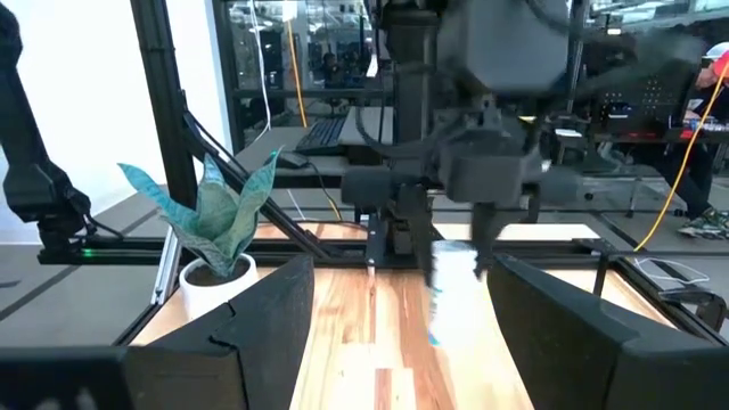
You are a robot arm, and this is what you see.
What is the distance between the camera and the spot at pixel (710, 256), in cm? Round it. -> Roughly 222 cm
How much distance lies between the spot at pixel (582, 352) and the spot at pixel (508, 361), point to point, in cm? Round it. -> Roughly 44 cm
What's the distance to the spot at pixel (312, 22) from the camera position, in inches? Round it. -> Roughly 132 in
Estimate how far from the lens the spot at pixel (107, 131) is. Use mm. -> Roughly 2518 mm
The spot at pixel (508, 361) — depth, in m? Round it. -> Roughly 0.45 m
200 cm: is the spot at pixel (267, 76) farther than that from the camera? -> Yes
